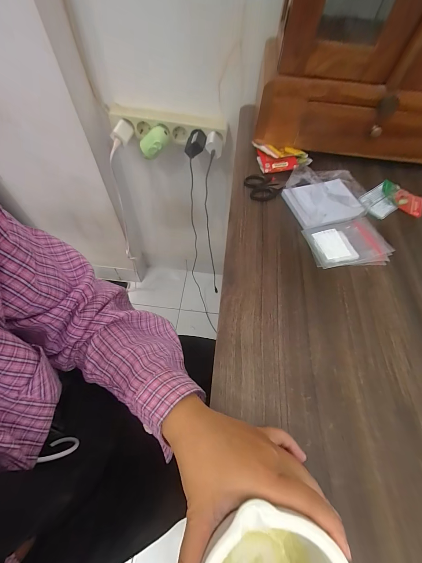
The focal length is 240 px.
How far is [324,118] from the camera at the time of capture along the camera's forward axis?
1.314ft

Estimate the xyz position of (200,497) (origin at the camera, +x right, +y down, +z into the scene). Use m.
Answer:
(-0.007, 0.151, 0.169)

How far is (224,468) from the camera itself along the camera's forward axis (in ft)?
0.560

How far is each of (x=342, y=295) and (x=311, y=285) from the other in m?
0.041

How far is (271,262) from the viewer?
1.114 ft

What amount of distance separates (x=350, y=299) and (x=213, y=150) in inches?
18.17

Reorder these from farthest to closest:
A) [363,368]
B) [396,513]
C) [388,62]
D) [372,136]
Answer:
1. [372,136]
2. [388,62]
3. [363,368]
4. [396,513]

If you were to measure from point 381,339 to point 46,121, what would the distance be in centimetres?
78.8

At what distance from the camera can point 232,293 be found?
30.8 centimetres

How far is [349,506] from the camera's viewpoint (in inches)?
8.10

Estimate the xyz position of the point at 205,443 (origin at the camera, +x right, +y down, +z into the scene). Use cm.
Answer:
(-0.4, 12.1, 18.0)

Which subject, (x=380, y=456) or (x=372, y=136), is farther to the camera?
(x=372, y=136)

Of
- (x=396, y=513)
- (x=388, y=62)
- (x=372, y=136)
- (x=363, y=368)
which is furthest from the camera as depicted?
(x=372, y=136)

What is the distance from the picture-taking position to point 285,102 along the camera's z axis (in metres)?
0.380

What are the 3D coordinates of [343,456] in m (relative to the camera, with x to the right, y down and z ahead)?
(0.123, 0.163, 0.225)

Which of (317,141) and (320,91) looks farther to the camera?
(317,141)

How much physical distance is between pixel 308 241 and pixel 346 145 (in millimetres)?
220

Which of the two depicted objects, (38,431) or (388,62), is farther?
(388,62)

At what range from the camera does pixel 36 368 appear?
20.3 centimetres

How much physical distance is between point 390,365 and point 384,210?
0.265 m

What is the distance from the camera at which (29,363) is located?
0.197 metres

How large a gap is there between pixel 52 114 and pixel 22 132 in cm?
11.1

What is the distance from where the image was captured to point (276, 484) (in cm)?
16.2
